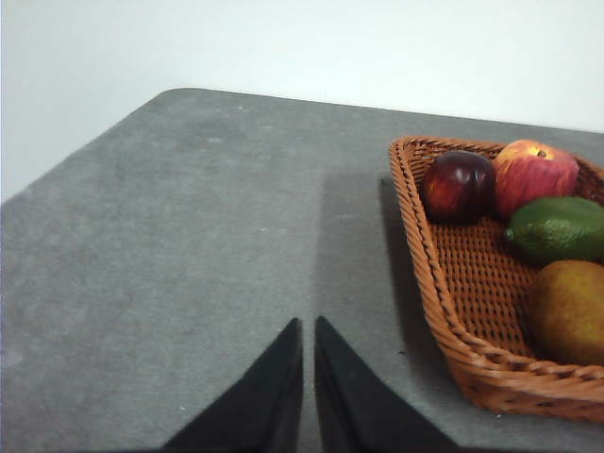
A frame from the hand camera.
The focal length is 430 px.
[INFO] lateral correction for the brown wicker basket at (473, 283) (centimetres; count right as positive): 12.2
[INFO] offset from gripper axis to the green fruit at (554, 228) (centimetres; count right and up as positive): 18.0, -4.2
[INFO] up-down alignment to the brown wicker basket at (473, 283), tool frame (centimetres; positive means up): -8.1
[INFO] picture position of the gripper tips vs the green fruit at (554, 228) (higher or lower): lower
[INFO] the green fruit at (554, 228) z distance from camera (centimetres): 31.9
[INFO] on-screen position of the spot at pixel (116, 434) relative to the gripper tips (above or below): below
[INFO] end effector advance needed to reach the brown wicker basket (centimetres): 18.2
